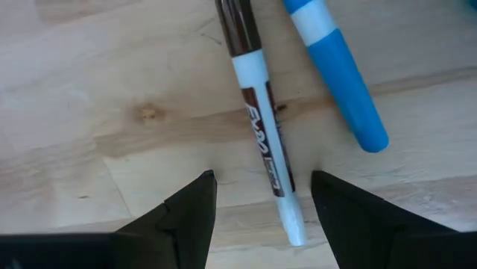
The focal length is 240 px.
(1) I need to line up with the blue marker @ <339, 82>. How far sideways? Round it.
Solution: 2 centimetres right
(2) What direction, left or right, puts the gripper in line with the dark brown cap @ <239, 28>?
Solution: Left
